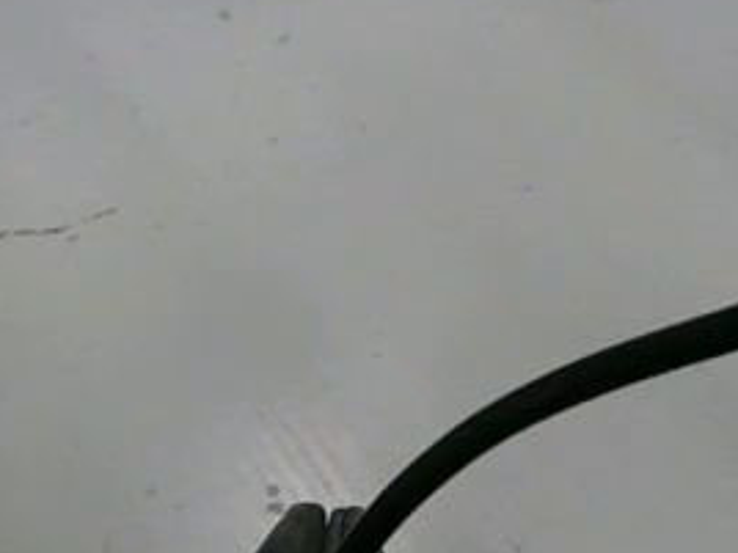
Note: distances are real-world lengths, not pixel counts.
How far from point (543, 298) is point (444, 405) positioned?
45 mm

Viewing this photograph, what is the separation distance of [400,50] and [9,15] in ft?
0.482

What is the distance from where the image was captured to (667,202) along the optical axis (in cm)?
33.1

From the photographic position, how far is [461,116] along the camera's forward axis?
35.8 centimetres

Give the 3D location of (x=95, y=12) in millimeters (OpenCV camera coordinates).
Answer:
(-99, -95, 404)

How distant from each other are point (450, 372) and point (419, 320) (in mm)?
20

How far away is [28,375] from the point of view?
12.51 inches

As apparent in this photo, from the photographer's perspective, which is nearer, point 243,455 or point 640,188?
point 243,455

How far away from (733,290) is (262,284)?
0.452 feet

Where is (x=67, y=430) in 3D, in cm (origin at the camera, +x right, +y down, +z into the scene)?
(-8.6, 4.4, 30.6)

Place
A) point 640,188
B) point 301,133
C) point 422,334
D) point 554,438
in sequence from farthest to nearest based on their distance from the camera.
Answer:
point 301,133 → point 640,188 → point 422,334 → point 554,438

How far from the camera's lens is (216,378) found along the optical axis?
1.020 ft

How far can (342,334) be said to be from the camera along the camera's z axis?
0.316m

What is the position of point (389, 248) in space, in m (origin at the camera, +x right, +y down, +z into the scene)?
(0.006, -0.008, 0.331)

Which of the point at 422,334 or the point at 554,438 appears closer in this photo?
the point at 554,438

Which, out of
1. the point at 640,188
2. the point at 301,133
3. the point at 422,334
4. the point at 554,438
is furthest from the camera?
the point at 301,133

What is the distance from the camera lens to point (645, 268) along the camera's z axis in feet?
1.045

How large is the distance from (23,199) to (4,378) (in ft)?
0.221

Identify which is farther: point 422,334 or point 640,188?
point 640,188

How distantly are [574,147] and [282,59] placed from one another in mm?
106

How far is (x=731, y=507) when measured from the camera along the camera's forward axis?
274 millimetres

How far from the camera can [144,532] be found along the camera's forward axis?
28.6cm

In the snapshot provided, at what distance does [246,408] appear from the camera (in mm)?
304
